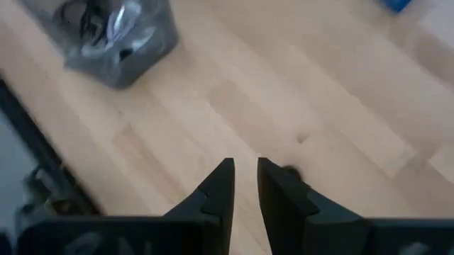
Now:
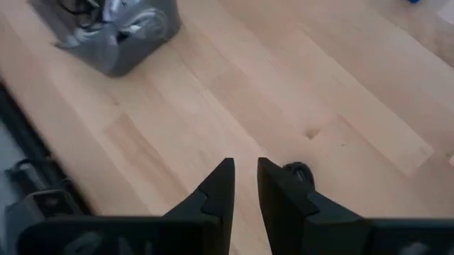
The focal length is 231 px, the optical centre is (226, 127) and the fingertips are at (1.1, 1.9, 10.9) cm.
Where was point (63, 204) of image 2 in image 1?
[75, 209]
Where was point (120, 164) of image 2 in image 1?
[125, 170]
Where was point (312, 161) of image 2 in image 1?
[303, 164]
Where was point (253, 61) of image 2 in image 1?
[247, 71]
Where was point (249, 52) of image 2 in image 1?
[243, 62]
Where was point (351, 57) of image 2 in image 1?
[338, 66]
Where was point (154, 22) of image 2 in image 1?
[154, 38]
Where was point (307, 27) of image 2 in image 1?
[296, 39]
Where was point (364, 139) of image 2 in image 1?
[351, 143]
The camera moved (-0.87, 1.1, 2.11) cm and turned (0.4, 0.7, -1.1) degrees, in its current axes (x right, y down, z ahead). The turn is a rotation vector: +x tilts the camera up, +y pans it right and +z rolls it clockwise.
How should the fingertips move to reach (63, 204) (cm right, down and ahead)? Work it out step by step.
Same point in image 1: (75, 209)
Lens distortion: small
Corrected for the turn = (75, 209) rotated by (-0.4, -0.7, 1.1) degrees = (69, 209)
Parallax in x = 69 − 63 = 6 px, too small to triangulate
Depth by eye ≈ 24.0 cm
Right of the camera ≈ -17.2 cm
Down from the camera ≈ 8.1 cm
From the fingertips = (right, down, depth) − fingertips = (-17.2, 8.1, 24.0) − (1.1, 1.9, 10.9) = (-18.3, 6.2, 13.1) cm
Between the fingers? no
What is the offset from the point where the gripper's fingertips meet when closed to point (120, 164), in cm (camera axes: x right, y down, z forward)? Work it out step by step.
Same point in image 1: (125, 170)
Lens distortion: small
Corrected for the turn = (125, 170) rotated by (-0.4, -0.7, 1.1) degrees = (121, 170)
Parallax in y = 170 − 164 = 6 px, too small to triangulate
Depth by eye ≈ 27.1 cm
Right of the camera ≈ -12.6 cm
Down from the camera ≈ 4.4 cm
From the fingertips = (right, down, depth) − fingertips = (-12.6, 4.4, 27.1) − (1.1, 1.9, 10.9) = (-13.7, 2.5, 16.2) cm
Between the fingers? no
